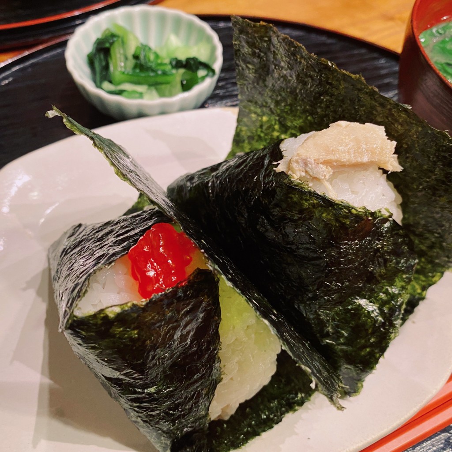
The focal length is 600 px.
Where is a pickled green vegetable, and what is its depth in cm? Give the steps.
Location: (145, 66)
Opposite edges: (87, 58), (214, 72)
Size in pixels = √((214 − 87)² + (72 − 58)²) = 128 px
Actual size ≈ 7.4 cm
Depth = focal length × actual size ÷ size in pixels = 600 × 7.4 ÷ 128 = 34.7 cm
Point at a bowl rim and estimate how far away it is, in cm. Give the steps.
Location: (141, 101)
Opposite edges: (65, 58), (221, 55)
Size in pixels = √((221 − 65)² + (58 − 55)²) = 156 px
Actual size ≈ 8.9 cm
Depth = focal length × actual size ÷ size in pixels = 600 × 8.9 ÷ 156 = 34.2 cm
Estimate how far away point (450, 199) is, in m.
0.23
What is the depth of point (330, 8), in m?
0.44
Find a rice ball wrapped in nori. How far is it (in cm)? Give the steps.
Location: (307, 255)
Opposite edges: (206, 168), (396, 333)
Size in pixels = √((396 − 206)² + (333 − 168)²) = 252 px
Actual size ≈ 9.5 cm
Depth = focal length × actual size ÷ size in pixels = 600 × 9.5 ÷ 252 = 22.6 cm
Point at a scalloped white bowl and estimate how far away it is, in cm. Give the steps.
Location: (151, 36)
Opposite edges: (66, 63), (222, 51)
Size in pixels = √((222 − 66)² + (63 − 51)²) = 156 px
Actual size ≈ 9.2 cm
Depth = focal length × actual size ÷ size in pixels = 600 × 9.2 ÷ 156 = 35.4 cm
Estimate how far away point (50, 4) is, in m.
0.40
